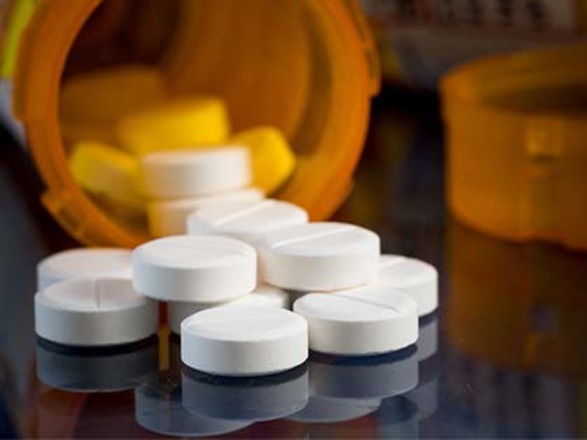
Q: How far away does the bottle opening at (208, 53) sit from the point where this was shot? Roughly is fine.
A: approx. 22 centimetres
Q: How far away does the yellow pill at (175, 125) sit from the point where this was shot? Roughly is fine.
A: approx. 20 centimetres
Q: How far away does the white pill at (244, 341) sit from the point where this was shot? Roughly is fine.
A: approx. 15 centimetres
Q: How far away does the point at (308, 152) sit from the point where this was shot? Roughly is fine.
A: approx. 20 centimetres
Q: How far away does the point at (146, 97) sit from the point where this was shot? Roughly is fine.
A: approx. 22 centimetres
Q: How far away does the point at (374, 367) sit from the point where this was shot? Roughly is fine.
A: approx. 16 centimetres
